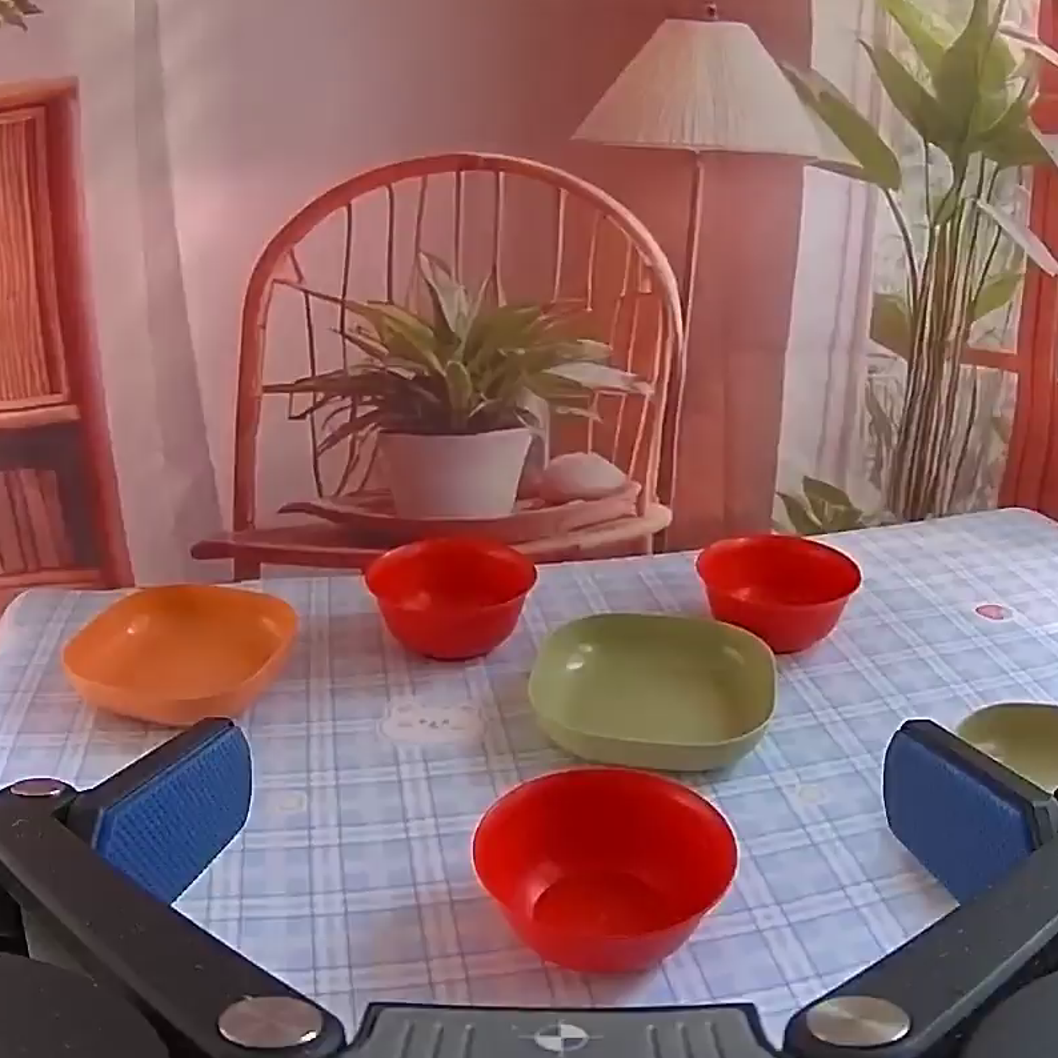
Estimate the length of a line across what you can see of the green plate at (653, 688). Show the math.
Real span ≈ 14.9 cm
Edge pixels: (526, 690), (777, 695)
Span in the image = √((777 − 526)² + (695 − 690)²) = 251 px
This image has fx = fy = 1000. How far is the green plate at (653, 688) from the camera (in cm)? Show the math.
Depth = focal length × real span ÷ span in the image = 1000 × 14.9 ÷ 251 = 59.4 cm
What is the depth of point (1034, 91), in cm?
89.9
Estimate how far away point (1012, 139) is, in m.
0.913
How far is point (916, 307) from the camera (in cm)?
96.4
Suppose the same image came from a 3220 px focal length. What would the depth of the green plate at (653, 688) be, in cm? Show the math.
Depth = focal length × real span ÷ span in the image = 3220 × 14.9 ÷ 251 = 191.1 cm
